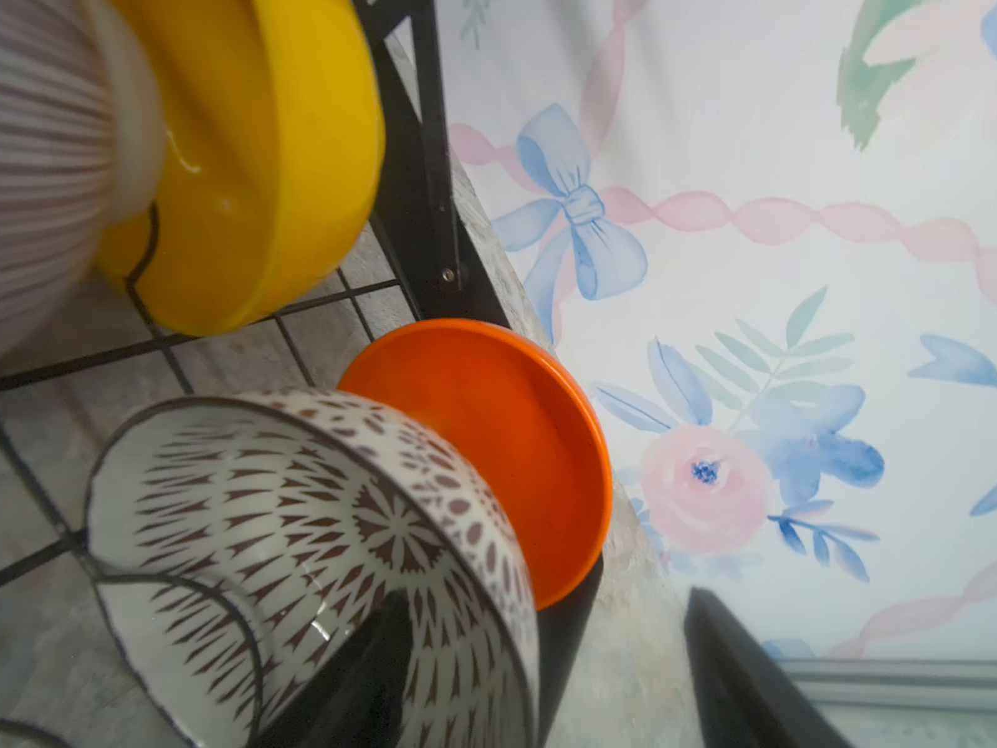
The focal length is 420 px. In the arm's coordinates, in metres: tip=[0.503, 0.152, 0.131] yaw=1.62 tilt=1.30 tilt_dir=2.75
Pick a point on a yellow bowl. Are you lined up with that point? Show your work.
Yellow bowl: pixel (283, 118)
Going straight down, the gripper lands at: (318, 634)
Gap right in the image ≈ -0.081 m
Gap up in the image ≈ 0.077 m
Image right, in the arm's axes = (cos(yaw), sin(yaw)) = (cos(1.62), sin(1.62)) = (-0.049, 0.999)
Image up, in the arm's axes = (-sin(yaw), cos(yaw)) = (-0.999, -0.049)
Move = gap right · image right + gap up · image up = -0.081 · (-0.049, 0.999) + 0.077 · (-0.999, -0.049) = (-0.073, -0.085) m
Target = tip + move = (0.503, 0.152) + (-0.073, -0.085) = (0.430, 0.067) m
Length of the move = √((-0.073)² + (-0.085)²) = 0.112 m
Lined up (within 0.02 m)? 0.112 ≥ 0.02, so no
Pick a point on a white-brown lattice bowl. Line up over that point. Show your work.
White-brown lattice bowl: pixel (296, 497)
Going straight down, the gripper lands at: (318, 634)
Gap right in the image ≈ -0.023 m
Gap up in the image ≈ 0.033 m
Image right, in the arm's axes = (cos(yaw), sin(yaw)) = (cos(1.62), sin(1.62)) = (-0.049, 0.999)
Image up, in the arm's axes = (-sin(yaw), cos(yaw)) = (-0.999, -0.049)
Move = gap right · image right + gap up · image up = -0.023 · (-0.049, 0.999) + 0.033 · (-0.999, -0.049) = (-0.032, -0.025) m
Target = tip + move = (0.503, 0.152) + (-0.032, -0.025) = (0.471, 0.127) m
Length of the move = √((-0.032)² + (-0.025)²) = 0.041 m
Already lined up (within 0.02 m)? 0.041 ≥ 0.02, so no
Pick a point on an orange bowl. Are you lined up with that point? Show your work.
Orange bowl: pixel (462, 375)
Going straight down, the gripper lands at: (318, 634)
Gap right in the image ≈ 0.001 m
Gap up in the image ≈ 0.074 m
Image right, in the arm's axes = (cos(yaw), sin(yaw)) = (cos(1.62), sin(1.62)) = (-0.049, 0.999)
Image up, in the arm's axes = (-sin(yaw), cos(yaw)) = (-0.999, -0.049)
Move = gap right · image right + gap up · image up = 0.001 · (-0.049, 0.999) + 0.074 · (-0.999, -0.049) = (-0.074, -0.003) m
Target = tip + move = (0.503, 0.152) + (-0.074, -0.003) = (0.429, 0.149) m
Length of the move = √((-0.074)² + (-0.003)²) = 0.074 m
Lined up (within 0.02 m)? 0.074 ≥ 0.02, so no
